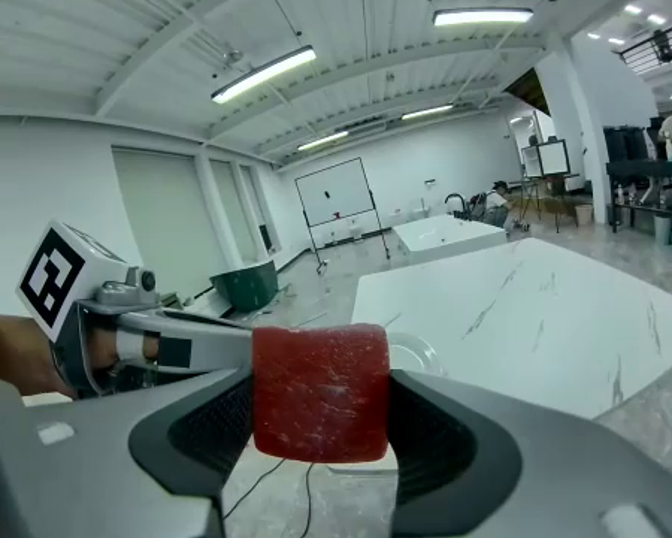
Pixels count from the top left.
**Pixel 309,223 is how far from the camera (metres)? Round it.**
4.04 m

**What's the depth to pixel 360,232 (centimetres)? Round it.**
491 cm

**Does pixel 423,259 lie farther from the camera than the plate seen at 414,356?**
yes

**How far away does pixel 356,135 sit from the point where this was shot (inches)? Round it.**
178 in

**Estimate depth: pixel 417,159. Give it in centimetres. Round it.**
466 cm

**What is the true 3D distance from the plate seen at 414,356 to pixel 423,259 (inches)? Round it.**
56 in

